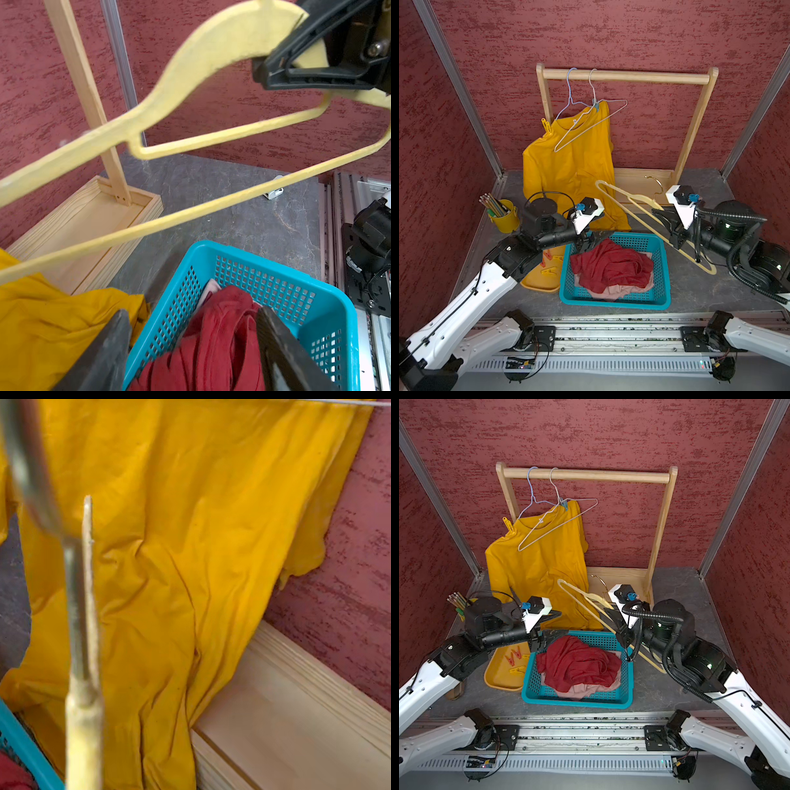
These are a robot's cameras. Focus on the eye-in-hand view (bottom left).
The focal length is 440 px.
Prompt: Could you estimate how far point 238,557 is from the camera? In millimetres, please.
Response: Roughly 571 mm.

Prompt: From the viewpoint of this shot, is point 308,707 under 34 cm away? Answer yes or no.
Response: No

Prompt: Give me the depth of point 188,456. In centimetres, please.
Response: I'd estimate 50.4 cm.

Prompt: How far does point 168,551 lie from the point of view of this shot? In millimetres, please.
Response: I'd estimate 581 mm.

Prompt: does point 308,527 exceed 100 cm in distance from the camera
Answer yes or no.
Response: No

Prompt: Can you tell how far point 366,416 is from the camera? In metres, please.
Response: 0.538 m from the camera.

